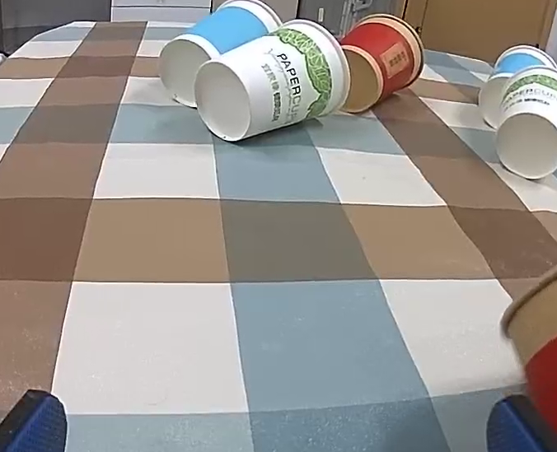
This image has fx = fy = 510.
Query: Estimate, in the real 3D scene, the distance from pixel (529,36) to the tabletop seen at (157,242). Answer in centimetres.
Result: approx. 292.3 cm
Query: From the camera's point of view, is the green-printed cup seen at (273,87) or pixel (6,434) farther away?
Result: the green-printed cup seen at (273,87)
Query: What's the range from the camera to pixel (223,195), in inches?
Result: approx. 10.5 in
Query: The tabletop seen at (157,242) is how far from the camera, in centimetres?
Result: approx. 22.6 cm
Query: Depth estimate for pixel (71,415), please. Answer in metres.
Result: approx. 0.146 m
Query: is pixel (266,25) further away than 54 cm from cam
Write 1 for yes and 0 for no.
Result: 0
